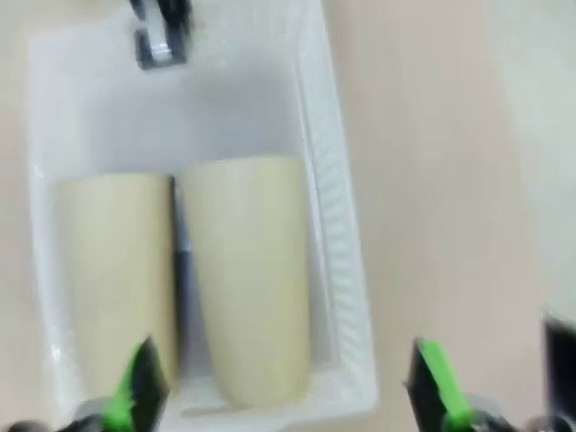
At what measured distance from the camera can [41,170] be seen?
14.15 inches

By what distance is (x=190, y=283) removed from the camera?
0.351m

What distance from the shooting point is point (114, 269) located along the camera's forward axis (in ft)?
0.880

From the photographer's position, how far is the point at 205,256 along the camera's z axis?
270mm

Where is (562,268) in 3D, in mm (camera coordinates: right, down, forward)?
(856, 163, 1237)

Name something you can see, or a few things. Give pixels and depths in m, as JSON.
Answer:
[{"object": "basket", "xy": [317, 125], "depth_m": 0.371}]

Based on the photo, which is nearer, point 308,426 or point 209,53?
point 308,426

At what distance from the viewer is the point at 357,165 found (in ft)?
1.209

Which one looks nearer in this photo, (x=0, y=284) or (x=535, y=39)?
(x=0, y=284)

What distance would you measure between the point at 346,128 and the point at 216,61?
0.413 ft

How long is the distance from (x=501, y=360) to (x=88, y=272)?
333 millimetres

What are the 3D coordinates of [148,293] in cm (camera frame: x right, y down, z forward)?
(-9.0, 5.0, 28.3)

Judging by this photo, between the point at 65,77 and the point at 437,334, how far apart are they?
0.396 meters

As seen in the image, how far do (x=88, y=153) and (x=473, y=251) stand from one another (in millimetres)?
338

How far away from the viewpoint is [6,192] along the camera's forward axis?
0.356 metres

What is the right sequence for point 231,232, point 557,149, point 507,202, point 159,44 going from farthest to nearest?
point 557,149 → point 507,202 → point 231,232 → point 159,44

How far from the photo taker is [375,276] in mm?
358

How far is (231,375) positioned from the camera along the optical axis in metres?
0.275
